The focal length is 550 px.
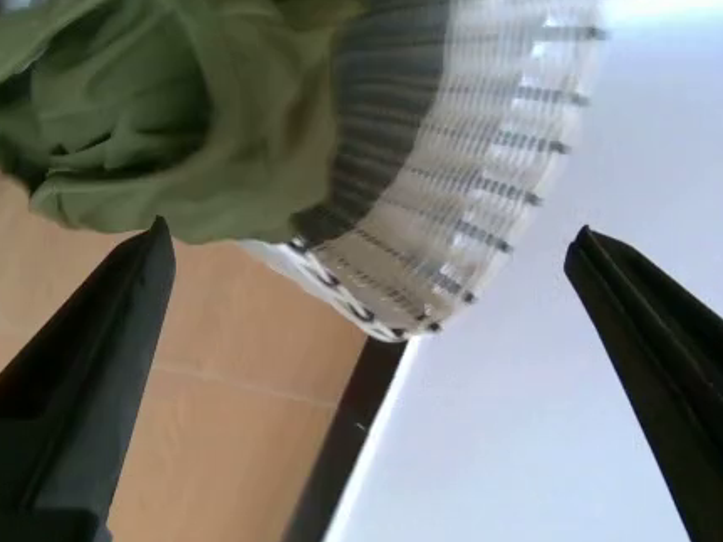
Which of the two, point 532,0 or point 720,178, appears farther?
point 720,178

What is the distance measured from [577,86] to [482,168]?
92 mm

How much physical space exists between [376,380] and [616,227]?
44.6 centimetres

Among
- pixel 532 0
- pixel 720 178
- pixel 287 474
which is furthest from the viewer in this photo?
pixel 287 474

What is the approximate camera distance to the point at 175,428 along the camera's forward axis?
0.750m

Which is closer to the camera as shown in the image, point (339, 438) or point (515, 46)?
point (515, 46)

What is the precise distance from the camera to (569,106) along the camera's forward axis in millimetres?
401

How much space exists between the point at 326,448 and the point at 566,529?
0.406 meters

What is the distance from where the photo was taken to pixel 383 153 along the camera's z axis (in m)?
0.511

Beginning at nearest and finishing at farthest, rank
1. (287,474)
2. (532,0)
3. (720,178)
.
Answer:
1. (532,0)
2. (720,178)
3. (287,474)

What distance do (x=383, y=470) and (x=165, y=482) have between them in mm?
338

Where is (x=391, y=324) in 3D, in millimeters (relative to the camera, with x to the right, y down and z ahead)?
(20, 35, 366)

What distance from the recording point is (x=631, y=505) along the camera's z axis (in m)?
0.671

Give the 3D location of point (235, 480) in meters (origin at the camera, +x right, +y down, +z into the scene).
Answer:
(-0.198, 0.329, 0.848)

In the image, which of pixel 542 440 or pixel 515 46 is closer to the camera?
pixel 515 46

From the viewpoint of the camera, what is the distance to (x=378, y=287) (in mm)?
431

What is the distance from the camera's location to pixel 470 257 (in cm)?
43.2

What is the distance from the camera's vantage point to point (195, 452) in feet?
2.563

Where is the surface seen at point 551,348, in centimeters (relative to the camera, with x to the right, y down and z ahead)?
(26.6, 10.9, 78.4)

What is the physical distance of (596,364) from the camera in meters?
0.733

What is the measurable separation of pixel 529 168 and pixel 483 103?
2.80 inches

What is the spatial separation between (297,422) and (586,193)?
0.566m

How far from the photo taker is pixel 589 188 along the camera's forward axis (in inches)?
31.41
